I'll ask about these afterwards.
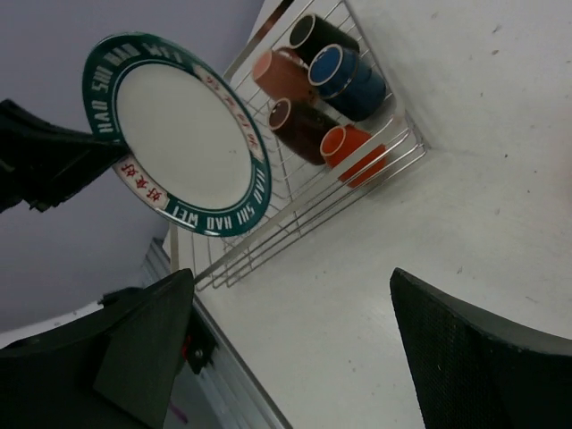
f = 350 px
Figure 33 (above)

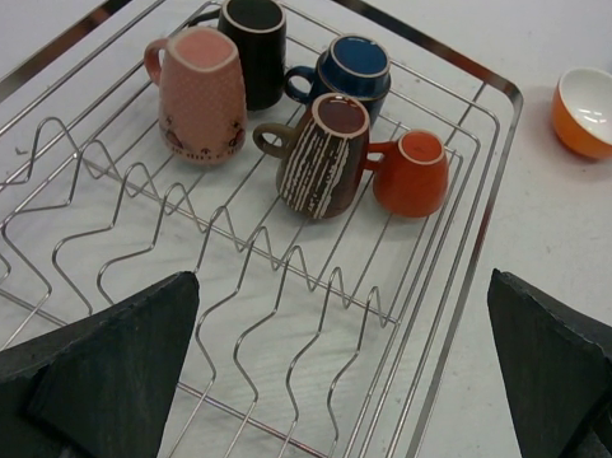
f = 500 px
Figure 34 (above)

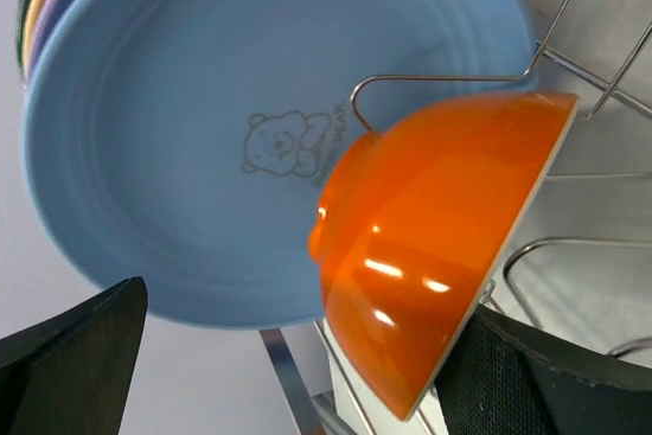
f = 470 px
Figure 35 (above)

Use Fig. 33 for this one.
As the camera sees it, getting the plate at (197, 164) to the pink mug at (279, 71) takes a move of 7.1 cm right, 14.3 cm up and 12.7 cm forward.
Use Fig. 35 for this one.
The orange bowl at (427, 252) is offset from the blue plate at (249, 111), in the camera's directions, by 5.0 cm right, 5.1 cm down and 6.3 cm back.
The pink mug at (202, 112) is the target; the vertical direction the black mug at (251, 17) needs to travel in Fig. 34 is down.
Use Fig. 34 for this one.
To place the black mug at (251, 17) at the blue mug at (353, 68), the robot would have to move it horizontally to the right in the image.
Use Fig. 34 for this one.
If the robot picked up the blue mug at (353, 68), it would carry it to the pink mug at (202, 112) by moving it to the left in the frame.
